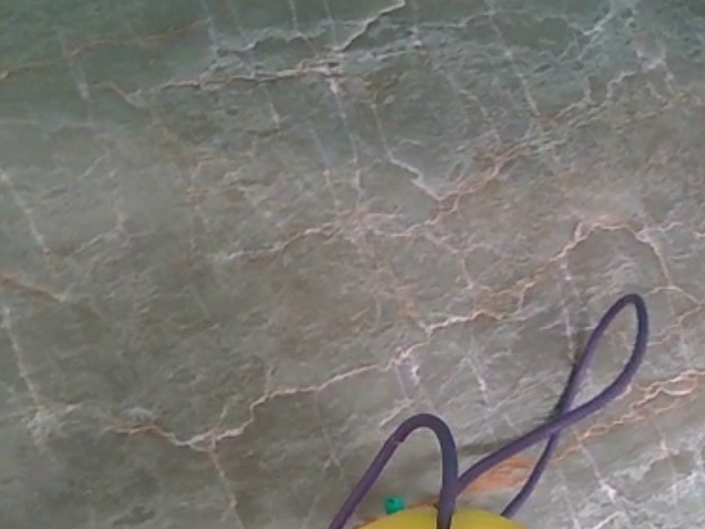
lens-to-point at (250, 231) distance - 13.4 centimeters
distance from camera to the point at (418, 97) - 14.1 centimeters
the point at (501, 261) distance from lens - 14.3 centimeters
